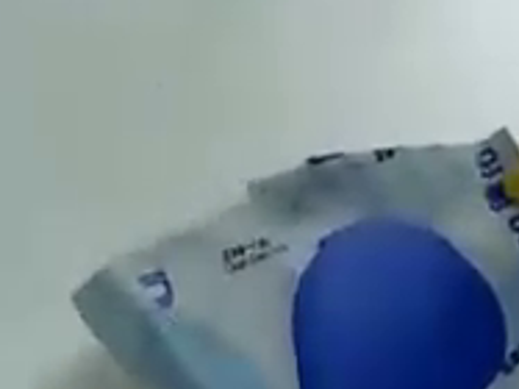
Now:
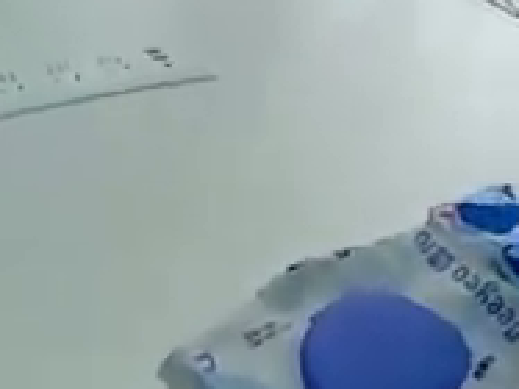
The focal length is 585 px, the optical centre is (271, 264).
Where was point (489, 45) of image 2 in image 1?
out of view
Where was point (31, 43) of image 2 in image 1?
out of view
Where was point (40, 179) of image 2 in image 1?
out of view
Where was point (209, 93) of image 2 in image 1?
out of view
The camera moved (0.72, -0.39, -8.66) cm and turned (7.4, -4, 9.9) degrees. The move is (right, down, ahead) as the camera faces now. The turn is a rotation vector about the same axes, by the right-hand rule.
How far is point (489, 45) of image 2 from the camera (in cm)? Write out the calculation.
In image 1: out of view, so can't triangulate
Depth ≈ 85.4 cm
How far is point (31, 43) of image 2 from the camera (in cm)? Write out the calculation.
In image 1: out of view, so can't triangulate
Depth ≈ 37.6 cm
